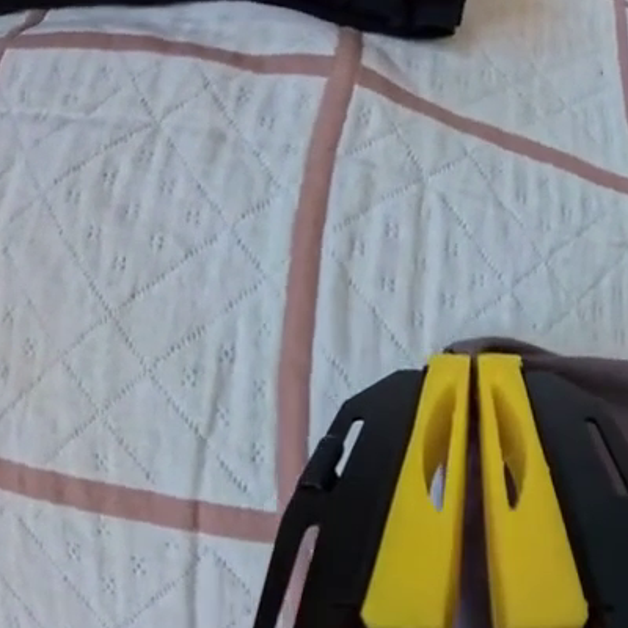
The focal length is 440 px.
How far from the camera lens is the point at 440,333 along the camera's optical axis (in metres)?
0.178

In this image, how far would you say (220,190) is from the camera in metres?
0.185

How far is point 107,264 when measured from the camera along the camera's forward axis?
178mm

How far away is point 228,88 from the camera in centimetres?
19.4

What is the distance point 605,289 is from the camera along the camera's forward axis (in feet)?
0.625

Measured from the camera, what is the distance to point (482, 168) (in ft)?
0.648

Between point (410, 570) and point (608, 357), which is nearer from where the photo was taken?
point (410, 570)

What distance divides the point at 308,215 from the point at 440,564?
0.148 m

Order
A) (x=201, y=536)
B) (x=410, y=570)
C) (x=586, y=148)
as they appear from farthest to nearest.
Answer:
(x=586, y=148) → (x=201, y=536) → (x=410, y=570)

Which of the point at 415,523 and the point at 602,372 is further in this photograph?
the point at 602,372

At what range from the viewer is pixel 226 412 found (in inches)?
6.61

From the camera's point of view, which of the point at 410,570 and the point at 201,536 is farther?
the point at 201,536

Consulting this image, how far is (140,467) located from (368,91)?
0.187 meters

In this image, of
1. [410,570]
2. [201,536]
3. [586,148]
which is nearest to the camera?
[410,570]

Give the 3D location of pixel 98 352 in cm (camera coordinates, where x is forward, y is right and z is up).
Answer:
(17.1, -8.7, -1.3)

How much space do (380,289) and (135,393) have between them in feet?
0.346

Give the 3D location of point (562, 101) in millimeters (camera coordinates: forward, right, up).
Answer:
(216, 136, 131)

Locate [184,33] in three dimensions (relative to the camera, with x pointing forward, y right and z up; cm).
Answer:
(19.9, -7.3, 13.7)

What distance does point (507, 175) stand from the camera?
198mm

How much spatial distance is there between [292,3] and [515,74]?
12.8 centimetres

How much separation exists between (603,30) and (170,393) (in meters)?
0.355

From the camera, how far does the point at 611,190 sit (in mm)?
204
